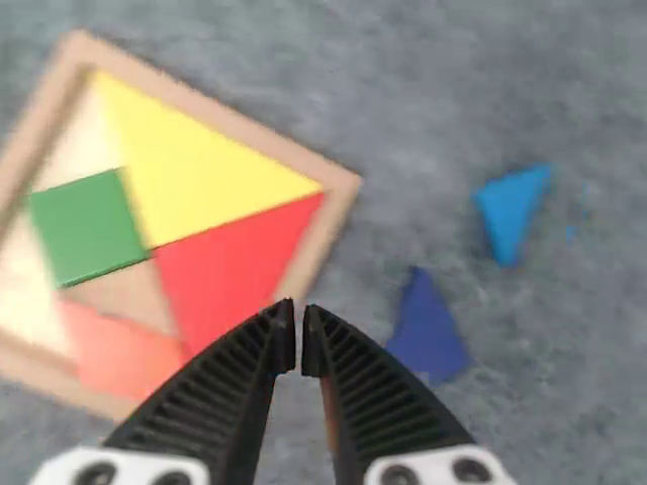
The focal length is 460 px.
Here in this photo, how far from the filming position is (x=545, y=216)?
0.665 feet

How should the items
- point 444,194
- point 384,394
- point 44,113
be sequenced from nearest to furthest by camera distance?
1. point 384,394
2. point 44,113
3. point 444,194

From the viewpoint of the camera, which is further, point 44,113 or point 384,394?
point 44,113

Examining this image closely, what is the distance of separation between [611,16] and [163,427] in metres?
0.239

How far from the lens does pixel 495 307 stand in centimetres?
20.1

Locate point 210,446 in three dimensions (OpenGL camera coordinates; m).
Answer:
(-0.019, -0.036, -0.079)

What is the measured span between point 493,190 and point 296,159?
83 millimetres

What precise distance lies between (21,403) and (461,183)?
0.653ft

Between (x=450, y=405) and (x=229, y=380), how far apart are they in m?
0.136

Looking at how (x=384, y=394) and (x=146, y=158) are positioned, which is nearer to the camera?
(x=384, y=394)

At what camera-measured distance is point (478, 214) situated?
199 mm

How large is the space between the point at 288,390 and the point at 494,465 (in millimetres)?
128

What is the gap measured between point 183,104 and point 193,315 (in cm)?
8.1

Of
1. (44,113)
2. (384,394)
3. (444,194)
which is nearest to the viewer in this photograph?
(384,394)

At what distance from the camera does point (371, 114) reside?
0.192 meters

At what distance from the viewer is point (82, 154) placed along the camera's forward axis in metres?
0.176

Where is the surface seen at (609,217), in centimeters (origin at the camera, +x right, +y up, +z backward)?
(13.0, 0.9, -20.6)

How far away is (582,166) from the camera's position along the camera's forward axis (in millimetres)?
204

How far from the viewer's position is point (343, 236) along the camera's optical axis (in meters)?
0.193

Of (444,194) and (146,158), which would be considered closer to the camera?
(146,158)

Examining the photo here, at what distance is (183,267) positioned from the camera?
0.176 metres

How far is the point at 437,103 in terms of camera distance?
0.195 metres

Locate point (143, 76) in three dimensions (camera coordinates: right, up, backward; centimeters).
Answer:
(-6.6, 6.0, -17.3)
